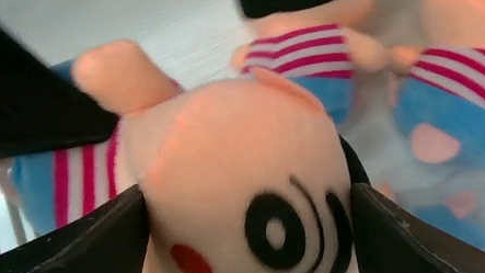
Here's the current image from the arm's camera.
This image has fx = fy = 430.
Question: In this image, is the striped shirt at (470, 74) less than 40 centimeters from the tips of the fingers? Write 1 for yes and 0 for no.
Answer: 1

Question: tool tip to the pink-limbed stuffed toy at (235, 161), distance please
Roughly is fine.
Answer: 2 centimeters.

